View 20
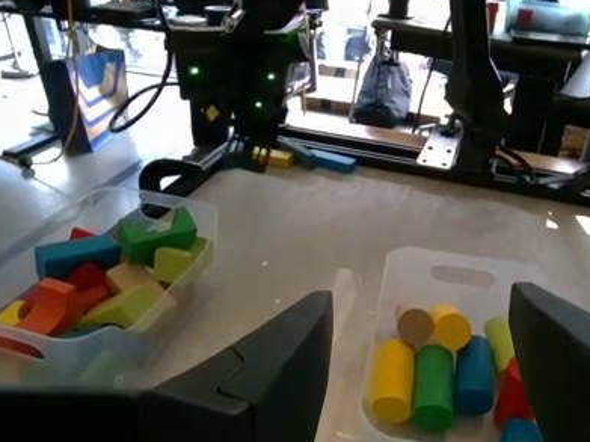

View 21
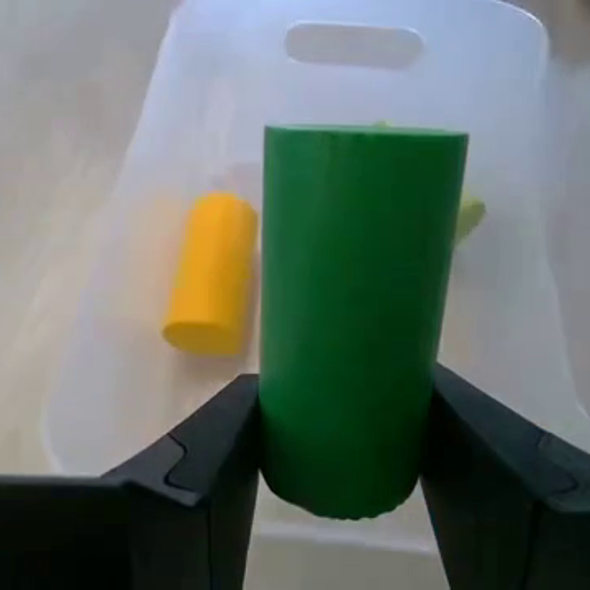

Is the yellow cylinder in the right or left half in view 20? Right.
